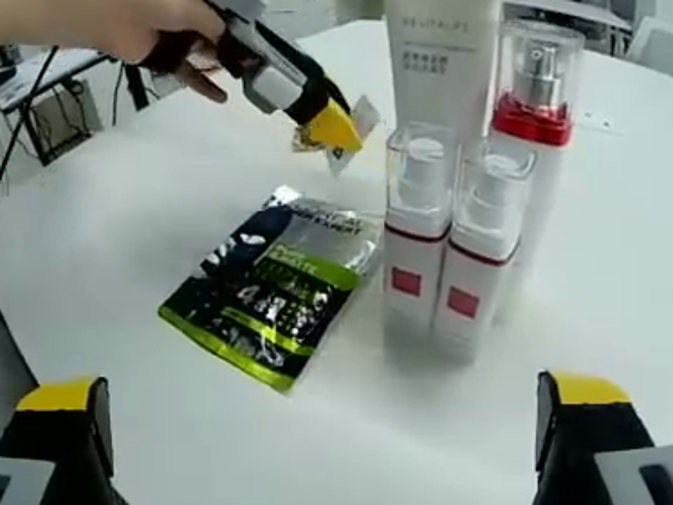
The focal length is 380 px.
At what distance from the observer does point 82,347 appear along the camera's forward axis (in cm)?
22.5

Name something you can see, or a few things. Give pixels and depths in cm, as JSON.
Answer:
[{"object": "standing bottles", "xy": [464, 231], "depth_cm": 14.9}, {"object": "green packet", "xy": [273, 284], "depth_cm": 25.6}, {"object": "tall tube", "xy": [441, 49], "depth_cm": 15.8}]

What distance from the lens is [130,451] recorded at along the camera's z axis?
17.1 cm

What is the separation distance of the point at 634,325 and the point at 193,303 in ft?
1.008

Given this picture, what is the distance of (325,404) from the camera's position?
0.195 metres

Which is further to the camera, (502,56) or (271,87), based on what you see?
(271,87)

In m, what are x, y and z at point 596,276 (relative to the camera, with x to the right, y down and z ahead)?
(0.194, 0.023, 0.237)

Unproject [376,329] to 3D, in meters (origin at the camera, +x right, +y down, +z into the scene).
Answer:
(0.024, 0.047, 0.229)

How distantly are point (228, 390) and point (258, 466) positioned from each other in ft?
0.166

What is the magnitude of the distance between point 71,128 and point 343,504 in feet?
8.584

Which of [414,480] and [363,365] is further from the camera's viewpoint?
[363,365]

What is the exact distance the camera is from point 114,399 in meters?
0.196

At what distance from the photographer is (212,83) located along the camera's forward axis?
283 millimetres

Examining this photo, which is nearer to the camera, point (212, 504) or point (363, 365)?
point (212, 504)

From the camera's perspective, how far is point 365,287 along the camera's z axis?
0.254m

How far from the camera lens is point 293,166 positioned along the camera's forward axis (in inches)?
15.03

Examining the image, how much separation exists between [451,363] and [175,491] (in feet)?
0.545

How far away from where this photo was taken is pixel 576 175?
0.332m
